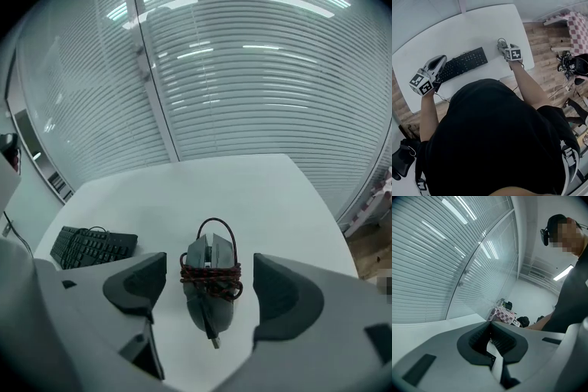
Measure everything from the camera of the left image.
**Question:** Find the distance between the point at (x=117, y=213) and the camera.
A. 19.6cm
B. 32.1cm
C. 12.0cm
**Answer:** B. 32.1cm

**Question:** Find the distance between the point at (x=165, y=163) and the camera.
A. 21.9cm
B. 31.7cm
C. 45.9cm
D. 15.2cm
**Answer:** C. 45.9cm

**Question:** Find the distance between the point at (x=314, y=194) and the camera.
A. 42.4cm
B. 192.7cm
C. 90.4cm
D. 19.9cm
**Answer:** D. 19.9cm

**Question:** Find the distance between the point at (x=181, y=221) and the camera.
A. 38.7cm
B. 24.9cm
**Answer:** B. 24.9cm

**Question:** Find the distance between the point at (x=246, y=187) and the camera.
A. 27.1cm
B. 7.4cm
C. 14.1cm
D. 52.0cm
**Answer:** A. 27.1cm

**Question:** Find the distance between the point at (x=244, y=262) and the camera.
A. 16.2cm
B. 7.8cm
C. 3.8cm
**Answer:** A. 16.2cm

